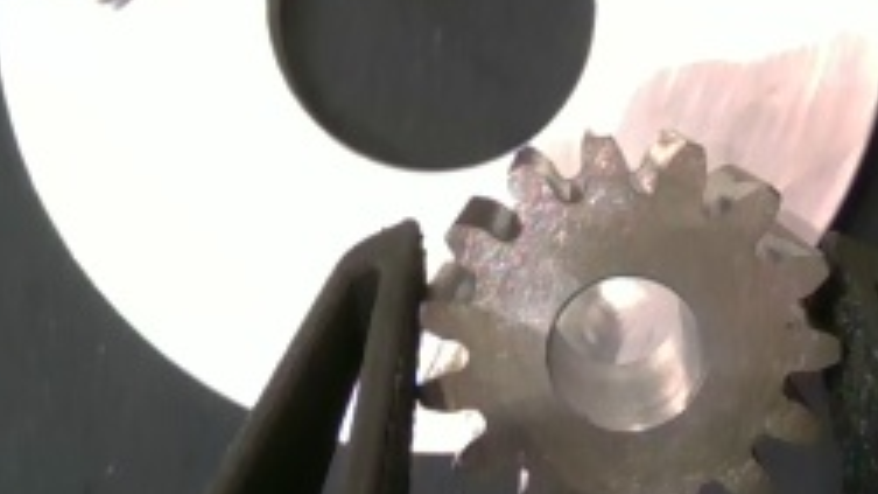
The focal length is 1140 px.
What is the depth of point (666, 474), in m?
0.11
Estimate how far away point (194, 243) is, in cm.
17.9
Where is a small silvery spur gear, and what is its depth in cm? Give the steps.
Position in the image: (620, 289)
Endpoints: (445, 338), (834, 338)
Span in pixels = 834 - 445 = 389 px
Actual span ≈ 3.8 cm
Depth = focal length × actual span / span in pixels = 1140 × 3.8 / 389 = 11.1 cm
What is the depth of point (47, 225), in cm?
18.6
